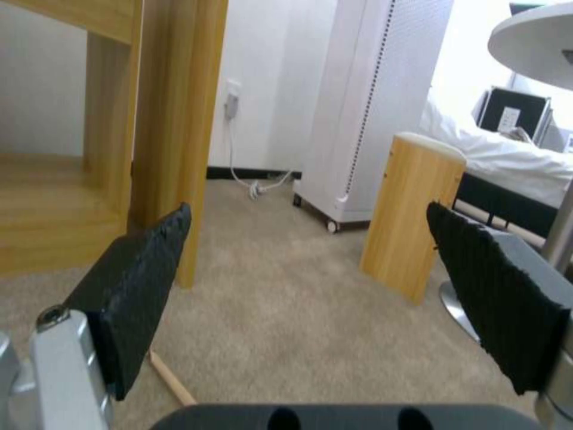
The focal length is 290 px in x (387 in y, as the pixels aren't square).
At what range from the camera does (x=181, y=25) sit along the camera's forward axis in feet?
2.134

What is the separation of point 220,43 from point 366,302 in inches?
26.82

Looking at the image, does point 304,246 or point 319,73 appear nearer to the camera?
point 304,246

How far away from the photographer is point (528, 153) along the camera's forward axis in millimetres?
1696

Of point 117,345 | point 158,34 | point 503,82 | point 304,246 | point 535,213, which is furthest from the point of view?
point 503,82

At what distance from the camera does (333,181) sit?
1290mm

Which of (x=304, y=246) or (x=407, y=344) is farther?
(x=304, y=246)

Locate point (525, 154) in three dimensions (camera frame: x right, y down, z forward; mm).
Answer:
(1421, -272, 1705)

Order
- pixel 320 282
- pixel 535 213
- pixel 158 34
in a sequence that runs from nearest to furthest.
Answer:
pixel 158 34 → pixel 320 282 → pixel 535 213

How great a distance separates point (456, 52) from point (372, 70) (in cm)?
268.6

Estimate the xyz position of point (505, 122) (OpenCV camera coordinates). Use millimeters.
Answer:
(3219, -1037, 4224)

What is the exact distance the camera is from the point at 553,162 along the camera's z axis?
5.335 ft

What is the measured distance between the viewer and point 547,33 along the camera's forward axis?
811 mm

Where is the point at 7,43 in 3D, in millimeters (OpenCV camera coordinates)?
(-808, -371, 827)

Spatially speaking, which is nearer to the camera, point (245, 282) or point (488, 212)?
point (245, 282)

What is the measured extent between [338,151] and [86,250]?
95.6 cm

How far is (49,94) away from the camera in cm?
91.6

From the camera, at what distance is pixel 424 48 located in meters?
1.304

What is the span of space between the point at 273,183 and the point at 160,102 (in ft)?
3.182

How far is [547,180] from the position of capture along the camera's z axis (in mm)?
1649

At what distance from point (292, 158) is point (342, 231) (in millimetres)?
589

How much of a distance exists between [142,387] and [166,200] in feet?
1.218

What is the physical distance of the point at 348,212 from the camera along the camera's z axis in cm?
131.1
